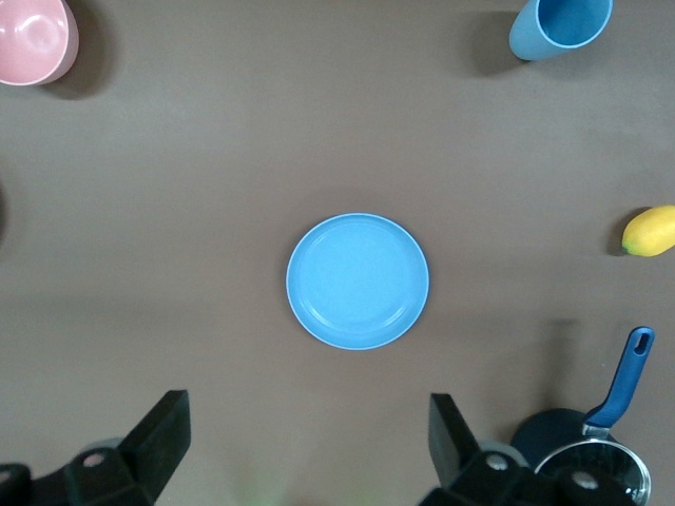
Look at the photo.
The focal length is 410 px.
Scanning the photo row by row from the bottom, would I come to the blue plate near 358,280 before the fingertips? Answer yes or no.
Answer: No.
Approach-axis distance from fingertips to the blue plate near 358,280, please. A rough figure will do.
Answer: About 42 centimeters.
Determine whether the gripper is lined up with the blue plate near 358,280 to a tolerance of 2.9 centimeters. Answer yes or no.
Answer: No
